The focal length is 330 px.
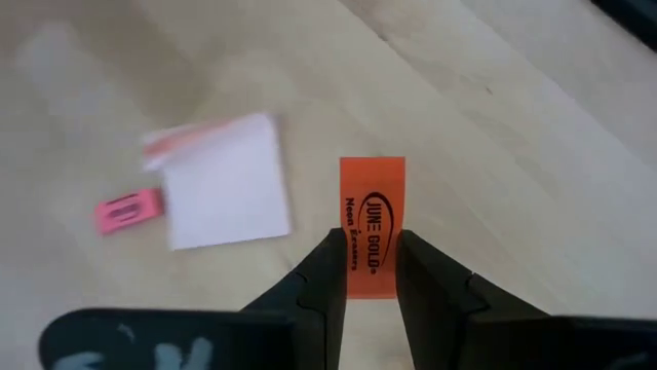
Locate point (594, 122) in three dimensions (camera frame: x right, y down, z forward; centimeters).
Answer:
(14.4, -3.6, 18.0)

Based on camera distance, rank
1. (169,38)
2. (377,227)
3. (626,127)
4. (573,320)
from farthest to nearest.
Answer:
(169,38) > (626,127) > (377,227) > (573,320)

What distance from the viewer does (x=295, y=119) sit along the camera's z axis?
0.660 ft

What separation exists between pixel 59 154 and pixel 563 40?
32.1cm

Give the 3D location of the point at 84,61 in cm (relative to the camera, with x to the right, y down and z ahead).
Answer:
(-16.7, -8.6, 22.2)

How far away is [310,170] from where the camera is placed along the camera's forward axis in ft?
0.652

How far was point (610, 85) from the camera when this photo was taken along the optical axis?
0.180 metres

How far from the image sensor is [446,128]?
19.0 cm

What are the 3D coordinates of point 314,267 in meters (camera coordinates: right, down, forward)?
(-0.004, 0.018, 0.076)

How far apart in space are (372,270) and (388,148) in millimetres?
103

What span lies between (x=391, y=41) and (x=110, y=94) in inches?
7.29

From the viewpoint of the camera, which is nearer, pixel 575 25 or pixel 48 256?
pixel 575 25

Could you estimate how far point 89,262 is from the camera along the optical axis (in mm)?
216

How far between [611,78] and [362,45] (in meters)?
0.138

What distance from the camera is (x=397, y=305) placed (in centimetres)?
18.9

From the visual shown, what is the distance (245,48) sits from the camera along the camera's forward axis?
8.16 inches

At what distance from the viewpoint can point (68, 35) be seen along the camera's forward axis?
22.4 cm

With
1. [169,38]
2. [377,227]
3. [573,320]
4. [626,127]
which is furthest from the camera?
[169,38]

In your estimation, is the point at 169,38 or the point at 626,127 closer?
the point at 626,127

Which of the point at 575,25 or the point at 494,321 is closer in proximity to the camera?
the point at 494,321

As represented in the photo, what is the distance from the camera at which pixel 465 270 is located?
7.4 cm

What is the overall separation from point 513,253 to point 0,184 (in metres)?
0.333

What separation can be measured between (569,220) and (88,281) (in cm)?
29.4
